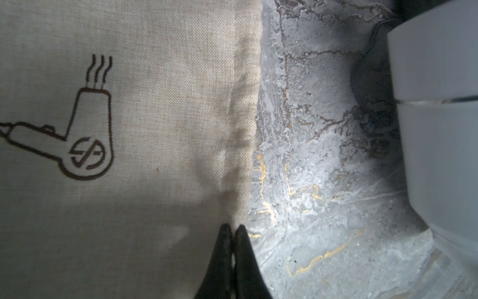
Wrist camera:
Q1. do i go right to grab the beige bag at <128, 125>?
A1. No

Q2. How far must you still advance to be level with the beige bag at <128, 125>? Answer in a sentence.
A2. The gripper's remaining advance to be level with the beige bag at <128, 125> is 3.1 cm.

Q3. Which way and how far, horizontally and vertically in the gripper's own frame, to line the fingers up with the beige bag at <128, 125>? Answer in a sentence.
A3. To center the beige bag at <128, 125> on the tool axis, the gripper moves 6.4 cm left and 5.1 cm up.

